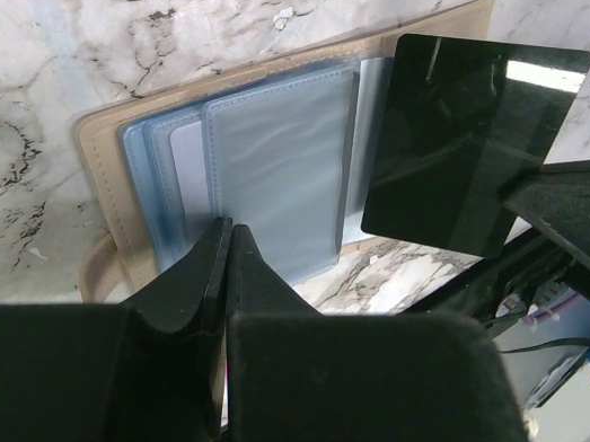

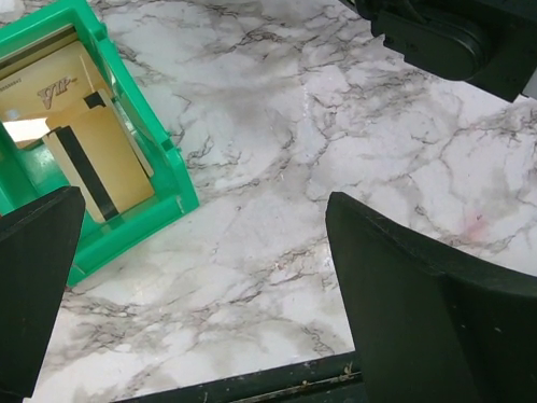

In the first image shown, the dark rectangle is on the right.
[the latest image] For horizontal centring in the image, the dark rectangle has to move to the right.
